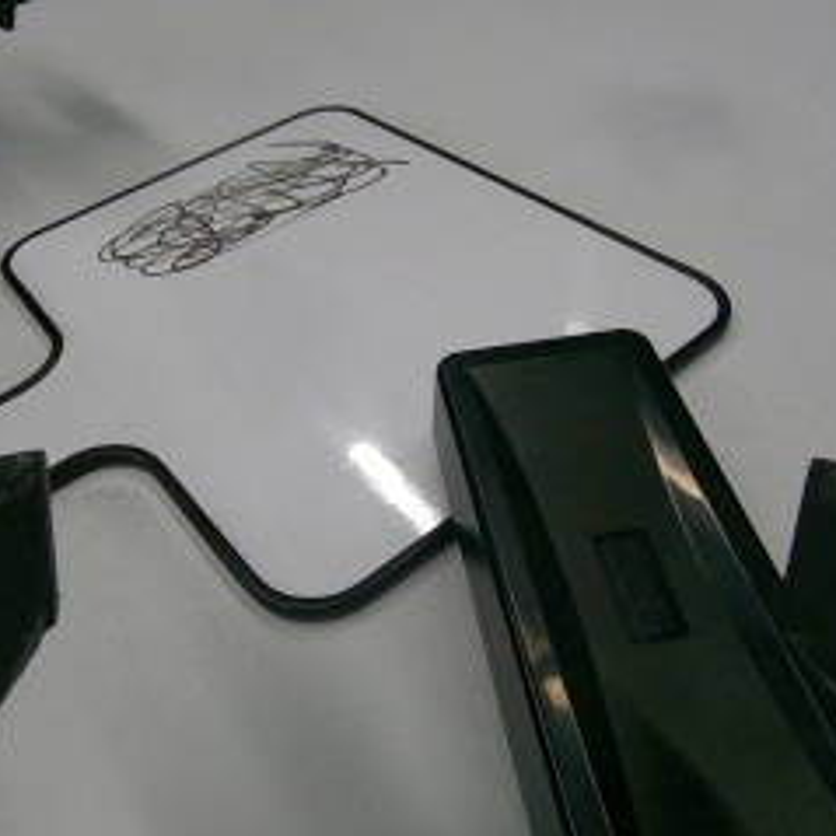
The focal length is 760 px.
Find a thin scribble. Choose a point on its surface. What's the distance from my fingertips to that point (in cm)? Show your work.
Where the fingertips would meet: at (397, 478), depth ~ 11.2 cm
Thin scribble: at (201, 225), depth ~ 27.6 cm
Forward = object depth - fingertip depth = 27.6 - 11.2 = 16.4 cm
Right of the fingertips ~ -5.8 cm
Down from the fingertips ~ -8.0 cm
Total distance = sqrt(forward**2 + right**2 + down**2) = sqrt(16.4**2 + (-5.8)**2 + (-8.0)**2) = 19.1 cm
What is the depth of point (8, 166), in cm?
33.8
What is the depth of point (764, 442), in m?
0.182
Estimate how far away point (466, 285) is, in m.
0.234
